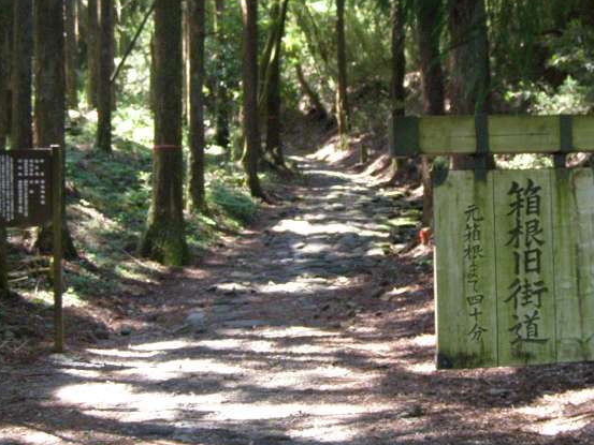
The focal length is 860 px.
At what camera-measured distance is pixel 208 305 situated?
1251cm

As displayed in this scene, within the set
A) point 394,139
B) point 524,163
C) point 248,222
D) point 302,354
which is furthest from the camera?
point 248,222

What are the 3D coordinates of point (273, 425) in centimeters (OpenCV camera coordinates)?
(-18, 159, 679)

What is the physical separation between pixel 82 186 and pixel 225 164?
8202 mm

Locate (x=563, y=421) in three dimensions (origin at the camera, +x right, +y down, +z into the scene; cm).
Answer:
(201, 151, 647)

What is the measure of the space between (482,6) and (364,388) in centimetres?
356

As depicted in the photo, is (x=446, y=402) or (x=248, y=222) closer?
(x=446, y=402)

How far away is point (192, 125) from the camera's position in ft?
61.0

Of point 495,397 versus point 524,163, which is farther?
point 524,163

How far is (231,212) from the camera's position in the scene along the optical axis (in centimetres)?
2078

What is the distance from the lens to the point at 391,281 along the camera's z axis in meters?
13.3

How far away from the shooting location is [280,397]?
7684 millimetres

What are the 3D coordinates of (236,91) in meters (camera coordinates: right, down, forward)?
(-2.19, -4.78, 31.47)

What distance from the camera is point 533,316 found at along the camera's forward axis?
428 cm

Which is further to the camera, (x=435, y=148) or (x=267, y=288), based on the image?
(x=267, y=288)

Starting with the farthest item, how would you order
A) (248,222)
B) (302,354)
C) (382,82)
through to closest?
(382,82) > (248,222) > (302,354)

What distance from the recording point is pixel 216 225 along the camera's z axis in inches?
755

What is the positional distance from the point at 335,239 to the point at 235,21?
17890 mm

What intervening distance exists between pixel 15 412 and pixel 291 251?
10.4 metres

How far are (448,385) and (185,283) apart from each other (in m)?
7.01

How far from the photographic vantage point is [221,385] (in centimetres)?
817

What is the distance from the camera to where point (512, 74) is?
752 cm

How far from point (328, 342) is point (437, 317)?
19.5ft
